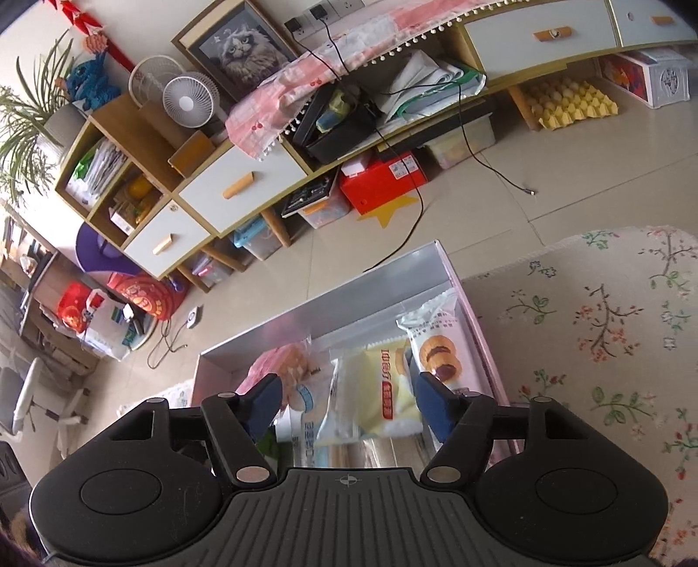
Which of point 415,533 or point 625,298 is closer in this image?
point 415,533

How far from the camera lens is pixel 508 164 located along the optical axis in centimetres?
72.8

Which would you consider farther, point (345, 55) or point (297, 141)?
point (297, 141)

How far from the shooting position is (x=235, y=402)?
10.0 cm

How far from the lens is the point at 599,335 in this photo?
16.0 centimetres

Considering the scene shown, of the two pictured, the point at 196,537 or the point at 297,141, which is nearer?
the point at 196,537

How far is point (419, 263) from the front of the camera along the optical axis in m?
0.23

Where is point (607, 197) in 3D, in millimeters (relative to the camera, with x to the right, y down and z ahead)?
(564, -228, 520)

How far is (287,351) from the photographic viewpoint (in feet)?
0.86

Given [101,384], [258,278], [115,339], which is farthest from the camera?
[101,384]

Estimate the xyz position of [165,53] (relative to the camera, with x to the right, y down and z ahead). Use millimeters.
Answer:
(-592, -793, 687)

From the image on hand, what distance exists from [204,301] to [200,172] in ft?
1.88

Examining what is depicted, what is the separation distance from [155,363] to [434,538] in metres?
1.48

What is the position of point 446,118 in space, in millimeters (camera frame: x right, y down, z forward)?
(243, -456, 697)

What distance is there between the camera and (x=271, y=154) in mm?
776

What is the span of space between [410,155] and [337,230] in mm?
316

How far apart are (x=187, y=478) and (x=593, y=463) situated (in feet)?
0.28

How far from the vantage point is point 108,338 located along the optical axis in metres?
1.38

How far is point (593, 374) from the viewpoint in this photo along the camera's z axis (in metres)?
0.15

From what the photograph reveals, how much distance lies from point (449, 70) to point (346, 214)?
1.748ft

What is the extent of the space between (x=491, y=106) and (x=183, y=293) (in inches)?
53.21

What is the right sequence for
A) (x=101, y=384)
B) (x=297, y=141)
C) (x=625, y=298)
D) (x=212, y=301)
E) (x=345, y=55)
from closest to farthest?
(x=625, y=298)
(x=345, y=55)
(x=297, y=141)
(x=212, y=301)
(x=101, y=384)

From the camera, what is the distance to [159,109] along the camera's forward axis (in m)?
0.74
